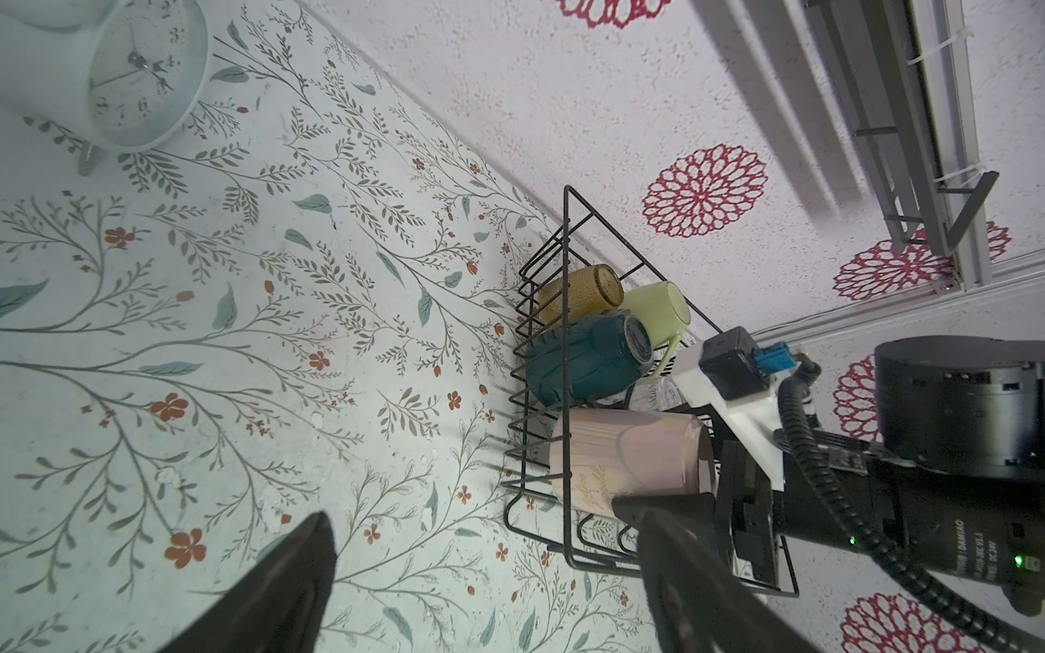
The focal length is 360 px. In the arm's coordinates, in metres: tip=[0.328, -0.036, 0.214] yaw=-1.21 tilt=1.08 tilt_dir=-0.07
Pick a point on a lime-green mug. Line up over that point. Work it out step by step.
Lime-green mug: at (659, 307)
Where the gripper would land: (299, 522)
Offset right in the picture ≈ 0.326 m
Offset up in the picture ≈ 0.215 m
Picture right, in the arm's axes = (cos(yaw), sin(yaw)) = (cos(-1.21), sin(-1.21)) = (0.353, -0.936)
Picture up, in the arm's axes = (-sin(yaw), cos(yaw)) = (0.936, 0.353)
Move = offset right * picture right + offset up * picture up = 0.326 * (0.353, -0.936) + 0.215 * (0.936, 0.353) = (0.316, -0.229) m
New position = tip + move = (0.328, -0.036) + (0.316, -0.229) = (0.644, -0.265) m
Length of the move = sqrt(0.316^2 + (-0.229)^2) = 0.390 m
Lined up already (within 0.02 m)? 0.390 >= 0.02, so no
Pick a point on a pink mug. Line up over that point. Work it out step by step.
Pink mug: at (621, 457)
Where the gripper would land: (299, 522)
Offset right in the picture ≈ 0.180 m
Offset up in the picture ≈ 0.040 m
Picture right, in the arm's axes = (cos(yaw), sin(yaw)) = (cos(-1.21), sin(-1.21)) = (0.353, -0.936)
Picture up, in the arm's axes = (-sin(yaw), cos(yaw)) = (0.936, 0.353)
Move = offset right * picture right + offset up * picture up = 0.180 * (0.353, -0.936) + 0.040 * (0.936, 0.353) = (0.101, -0.154) m
New position = tip + move = (0.328, -0.036) + (0.101, -0.154) = (0.429, -0.190) m
Length of the move = sqrt(0.101^2 + (-0.154)^2) = 0.184 m
Lined up already (within 0.02 m)? 0.184 >= 0.02, so no
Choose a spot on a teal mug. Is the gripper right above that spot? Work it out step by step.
Teal mug: at (589, 362)
Where the gripper would land: (299, 522)
Offset right in the picture ≈ 0.195 m
Offset up in the picture ≈ 0.123 m
Picture right, in the arm's axes = (cos(yaw), sin(yaw)) = (cos(-1.21), sin(-1.21)) = (0.353, -0.936)
Picture up, in the arm's axes = (-sin(yaw), cos(yaw)) = (0.936, 0.353)
Move = offset right * picture right + offset up * picture up = 0.195 * (0.353, -0.936) + 0.123 * (0.936, 0.353) = (0.184, -0.139) m
New position = tip + move = (0.328, -0.036) + (0.184, -0.139) = (0.512, -0.175) m
Length of the move = sqrt(0.184^2 + (-0.139)^2) = 0.231 m
Lined up (within 0.02 m)? 0.231 >= 0.02, so no
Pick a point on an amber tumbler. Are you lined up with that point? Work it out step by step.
Amber tumbler: at (579, 292)
Where the gripper would land: (299, 522)
Offset right in the picture ≈ 0.217 m
Offset up in the picture ≈ 0.211 m
Picture right, in the arm's axes = (cos(yaw), sin(yaw)) = (cos(-1.21), sin(-1.21)) = (0.353, -0.936)
Picture up, in the arm's axes = (-sin(yaw), cos(yaw)) = (0.936, 0.353)
Move = offset right * picture right + offset up * picture up = 0.217 * (0.353, -0.936) + 0.211 * (0.936, 0.353) = (0.274, -0.129) m
New position = tip + move = (0.328, -0.036) + (0.274, -0.129) = (0.602, -0.165) m
Length of the move = sqrt(0.274^2 + (-0.129)^2) = 0.303 m
Lined up (within 0.02 m)? 0.303 >= 0.02, so no
